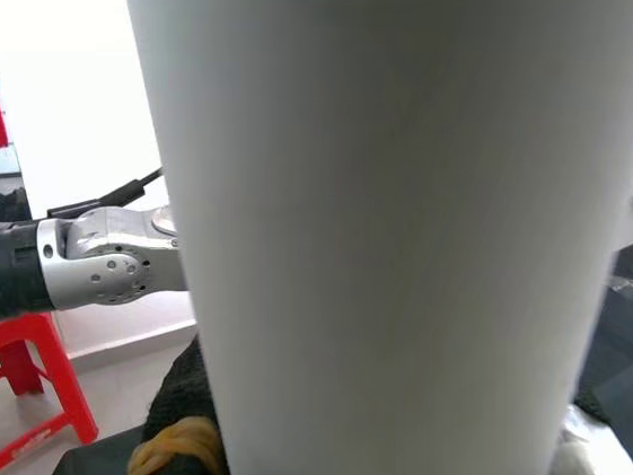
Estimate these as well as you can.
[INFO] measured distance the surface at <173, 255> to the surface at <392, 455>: 23.4 centimeters
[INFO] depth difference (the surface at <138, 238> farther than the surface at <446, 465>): 20.9 centimeters
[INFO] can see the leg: Y
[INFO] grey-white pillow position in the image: not in this picture
